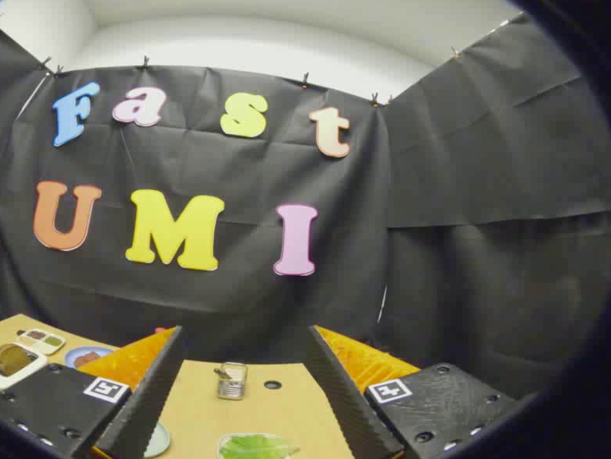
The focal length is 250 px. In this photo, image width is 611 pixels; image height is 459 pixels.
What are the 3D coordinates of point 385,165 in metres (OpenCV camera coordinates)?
(0.384, -0.328, 1.092)

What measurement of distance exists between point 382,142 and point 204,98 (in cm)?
84.8

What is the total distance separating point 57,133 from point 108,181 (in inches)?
17.55

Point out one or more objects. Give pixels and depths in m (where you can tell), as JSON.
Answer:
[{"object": "pale green plate", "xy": [159, 440]}, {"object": "brown bread slice", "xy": [12, 358]}, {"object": "divided white tray", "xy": [42, 339]}, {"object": "blue plate", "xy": [86, 356], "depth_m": 0.449}, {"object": "wooden table", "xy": [198, 409]}, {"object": "small metal rack", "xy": [231, 380], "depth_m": 0.536}]

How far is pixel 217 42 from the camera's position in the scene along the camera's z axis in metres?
0.905

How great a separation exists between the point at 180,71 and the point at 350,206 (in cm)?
106.6

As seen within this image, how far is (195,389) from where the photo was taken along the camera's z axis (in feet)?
1.741

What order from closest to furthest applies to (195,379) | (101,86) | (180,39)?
(195,379), (101,86), (180,39)

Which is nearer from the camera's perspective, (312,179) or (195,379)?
(195,379)

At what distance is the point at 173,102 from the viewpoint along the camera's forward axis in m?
0.831

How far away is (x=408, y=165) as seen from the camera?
98.3 centimetres

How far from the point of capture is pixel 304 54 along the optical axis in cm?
106.2

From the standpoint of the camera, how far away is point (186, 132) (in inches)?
33.53

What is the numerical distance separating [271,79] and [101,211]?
3.323 feet

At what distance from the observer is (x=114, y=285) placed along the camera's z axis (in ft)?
2.358

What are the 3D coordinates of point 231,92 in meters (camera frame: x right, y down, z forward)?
(-0.295, -0.697, 0.917)

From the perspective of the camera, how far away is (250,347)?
90.2 centimetres
